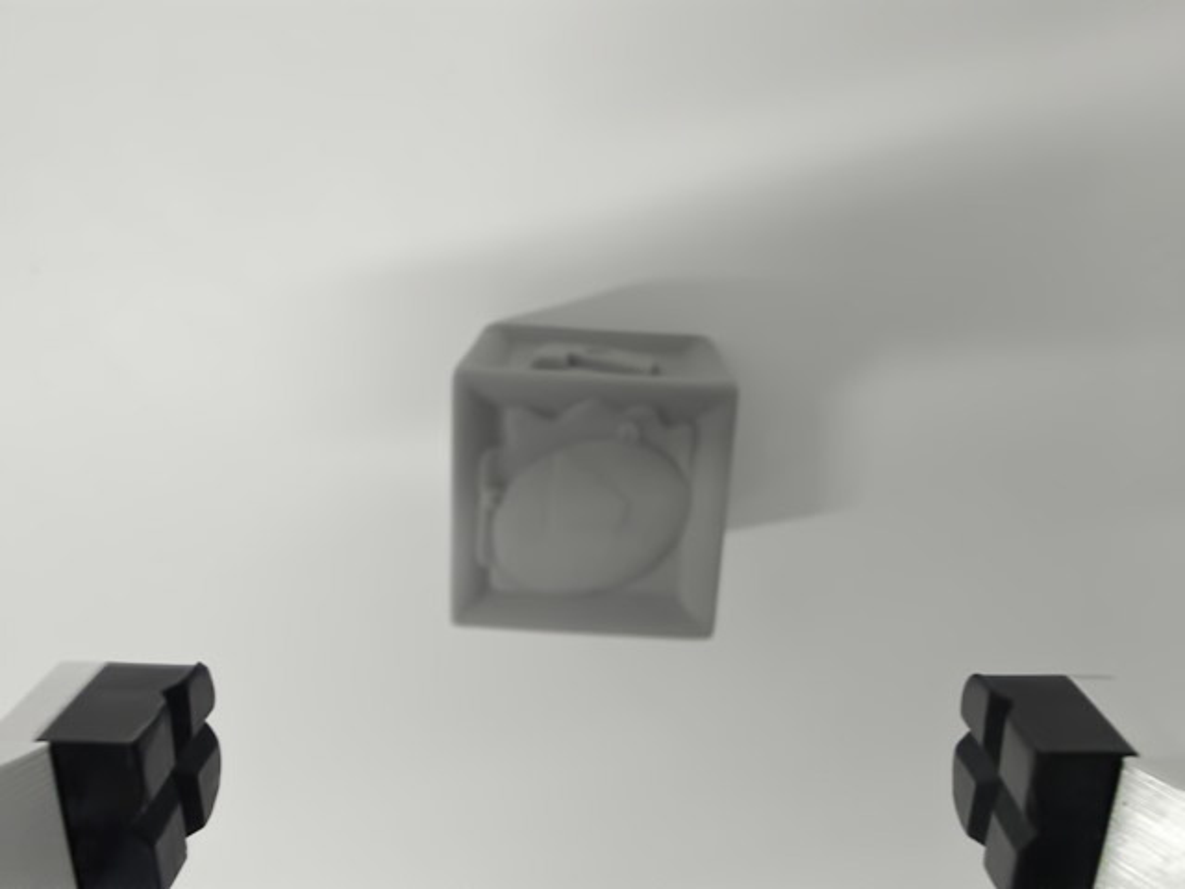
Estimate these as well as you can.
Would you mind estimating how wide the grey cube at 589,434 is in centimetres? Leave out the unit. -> 5.2
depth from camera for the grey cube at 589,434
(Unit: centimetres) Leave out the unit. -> 17.8
